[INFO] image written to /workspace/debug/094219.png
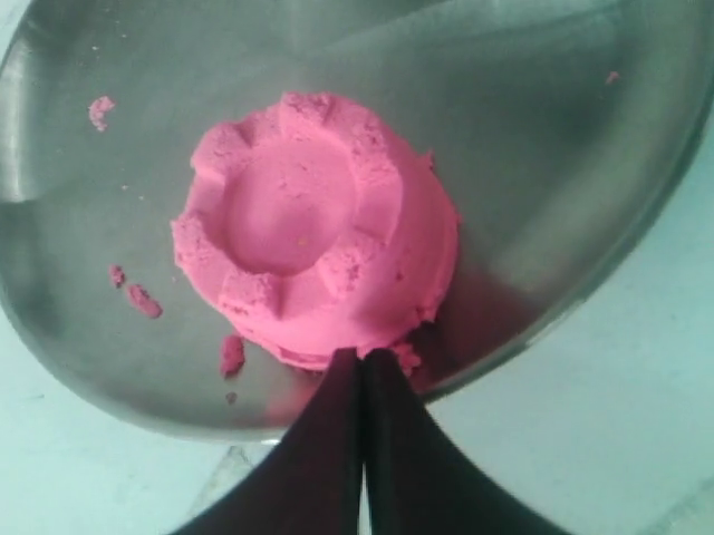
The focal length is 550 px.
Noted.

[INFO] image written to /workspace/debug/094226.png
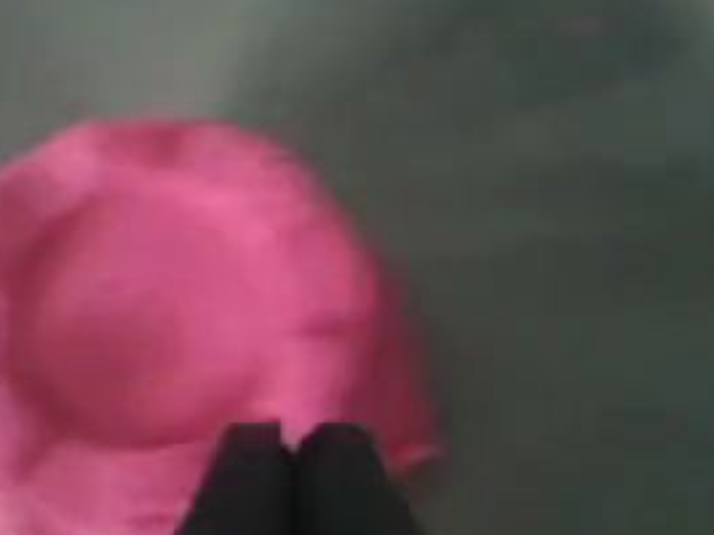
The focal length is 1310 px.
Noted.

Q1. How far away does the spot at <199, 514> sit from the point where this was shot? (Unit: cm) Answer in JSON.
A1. {"result_cm": 9.8}

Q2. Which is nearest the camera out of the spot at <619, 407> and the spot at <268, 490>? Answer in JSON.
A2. {"result": "spot at <268, 490>"}

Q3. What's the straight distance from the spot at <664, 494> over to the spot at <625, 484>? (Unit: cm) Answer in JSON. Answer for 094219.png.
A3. {"result_cm": 0.7}

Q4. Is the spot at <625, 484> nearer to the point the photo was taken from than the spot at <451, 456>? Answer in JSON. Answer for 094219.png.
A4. {"result": false}

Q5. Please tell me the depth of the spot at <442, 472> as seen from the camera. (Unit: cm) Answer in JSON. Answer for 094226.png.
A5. {"result_cm": 19.1}

